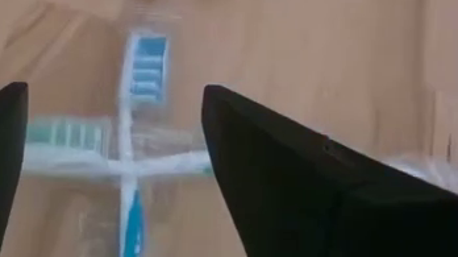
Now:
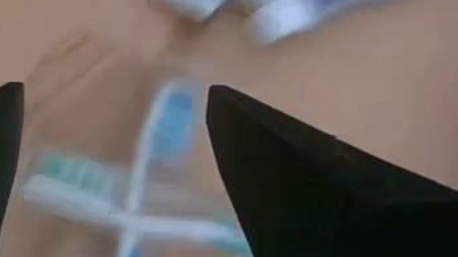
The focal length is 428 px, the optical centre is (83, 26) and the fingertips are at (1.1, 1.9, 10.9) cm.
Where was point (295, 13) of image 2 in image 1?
out of view
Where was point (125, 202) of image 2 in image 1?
[118, 152]
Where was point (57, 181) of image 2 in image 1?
[49, 146]
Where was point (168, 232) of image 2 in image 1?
[164, 169]
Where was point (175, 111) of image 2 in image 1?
[148, 58]
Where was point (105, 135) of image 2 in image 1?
[85, 91]
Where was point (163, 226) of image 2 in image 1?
[158, 164]
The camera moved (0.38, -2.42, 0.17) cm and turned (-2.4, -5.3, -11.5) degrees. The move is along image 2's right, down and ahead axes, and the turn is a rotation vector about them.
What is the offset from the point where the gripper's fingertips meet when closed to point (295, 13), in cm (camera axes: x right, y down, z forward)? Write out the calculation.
Same point in image 1: out of view, so can't triangulate
Estimated depth ≈ 18.4 cm
Right of the camera = (x − centre x) × depth ÷ focal length = (295 − 83) × 18.4 ÷ 428 = 9.1 cm
Down from the camera = (y − centre y) × depth ÷ focal length = (13 − 26) × 18.4 ÷ 428 = -0.6 cm
Offset = (right, down, depth) − fingertips = (9.1, -0.6, 18.4) − (1.1, 1.9, 10.9) = (8.0, -2.5, 7.5) cm
Between the fingers? no
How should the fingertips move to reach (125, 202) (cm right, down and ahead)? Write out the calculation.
Same point in image 1: (118, 152)
Lens distortion: small
With the camera's turn undone = (118, 152) rotated by (2.4, 5.3, 11.5) degrees = (133, 142)
Parallax in y = 142 − 202 = -60 px
Pixels from centre = 142 − 26 = 116 px
Depth = (focal length × move down − pixels from centre × move ahead) ÷ parallax = (428 × (-2.42) − 116 × 0.17) ÷ (-60) = (-1035.76 − 19.72) ÷ (-60) = -1055.48 ÷ (-60) = 17.6 cm
Right of the camera = (x − centre x) × depth ÷ focal length = (125 − 83) × 17.6 ÷ 428 = 1.7 cm
Down from the camera = (y − centre y) × depth ÷ focal length = (202 − 26) × 17.6 ÷ 428 = 7.2 cm
Offset = (right, down, depth) − fingertips = (1.7, 7.2, 17.6) − (1.1, 1.9, 10.9) = (0.6, 5.3, 6.7) cm
Between the fingers? no
